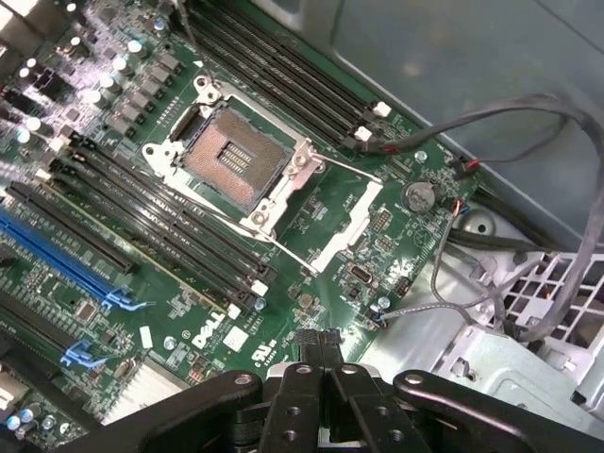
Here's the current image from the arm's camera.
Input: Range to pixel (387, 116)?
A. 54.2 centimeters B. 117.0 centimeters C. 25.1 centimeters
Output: C
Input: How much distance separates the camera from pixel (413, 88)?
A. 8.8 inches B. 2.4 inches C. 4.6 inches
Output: A
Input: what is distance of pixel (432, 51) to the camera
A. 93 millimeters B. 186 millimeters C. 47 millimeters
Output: B
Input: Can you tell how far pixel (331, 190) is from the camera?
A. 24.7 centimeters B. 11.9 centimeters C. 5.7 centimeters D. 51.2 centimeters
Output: A
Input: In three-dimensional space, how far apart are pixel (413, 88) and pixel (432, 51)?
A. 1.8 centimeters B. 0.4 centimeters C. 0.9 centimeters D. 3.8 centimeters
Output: D
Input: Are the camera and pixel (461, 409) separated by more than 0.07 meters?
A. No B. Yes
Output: B
